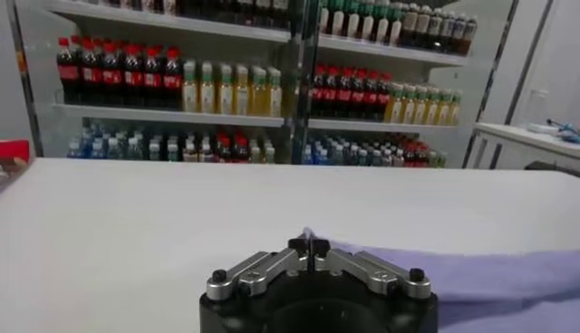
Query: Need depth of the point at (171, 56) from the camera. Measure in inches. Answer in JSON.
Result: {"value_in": 46.0}
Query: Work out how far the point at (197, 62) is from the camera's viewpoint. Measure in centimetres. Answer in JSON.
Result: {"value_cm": 132.3}
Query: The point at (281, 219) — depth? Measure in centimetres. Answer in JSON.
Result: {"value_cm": 38.9}
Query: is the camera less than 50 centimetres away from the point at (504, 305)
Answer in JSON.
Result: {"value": true}
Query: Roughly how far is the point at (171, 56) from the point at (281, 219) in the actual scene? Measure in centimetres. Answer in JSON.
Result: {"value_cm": 103.8}
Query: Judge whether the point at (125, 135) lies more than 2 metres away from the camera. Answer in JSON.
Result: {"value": false}
